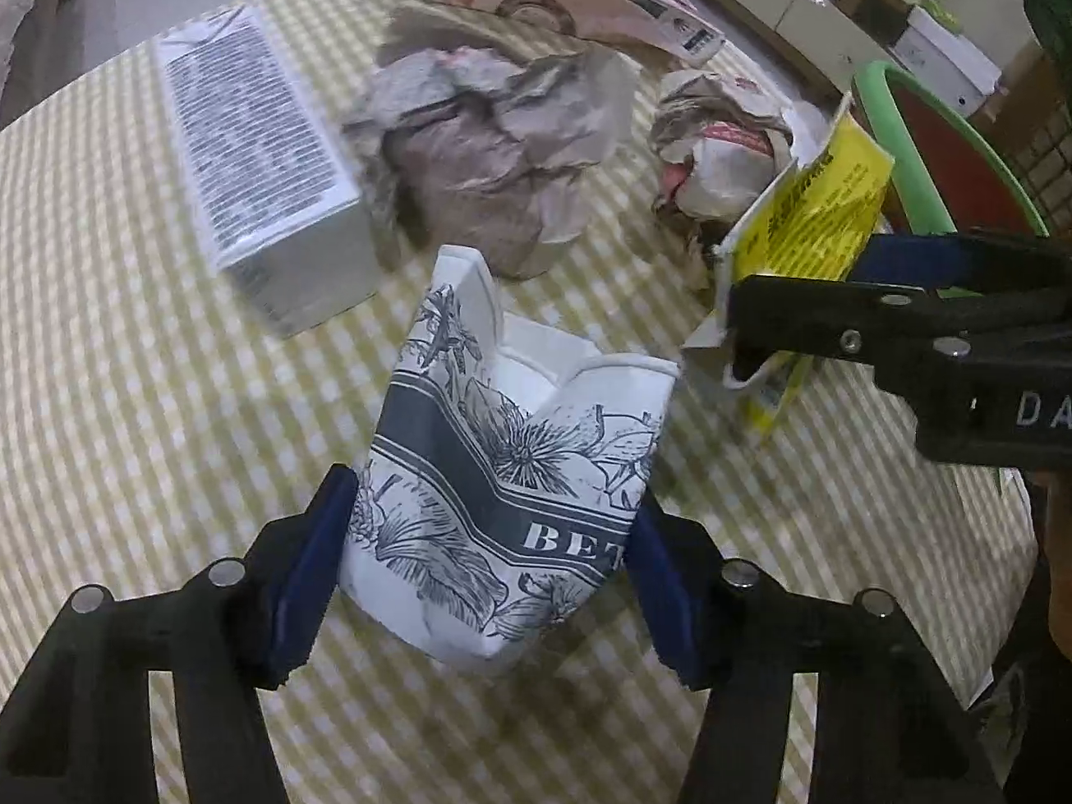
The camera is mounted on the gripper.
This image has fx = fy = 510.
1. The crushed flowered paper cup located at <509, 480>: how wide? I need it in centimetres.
5.6 centimetres
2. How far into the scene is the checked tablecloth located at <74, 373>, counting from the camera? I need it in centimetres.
13.0 centimetres
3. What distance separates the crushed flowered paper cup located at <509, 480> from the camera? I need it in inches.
4.2 inches
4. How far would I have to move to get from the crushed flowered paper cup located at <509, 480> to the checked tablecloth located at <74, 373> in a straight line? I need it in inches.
5.9 inches
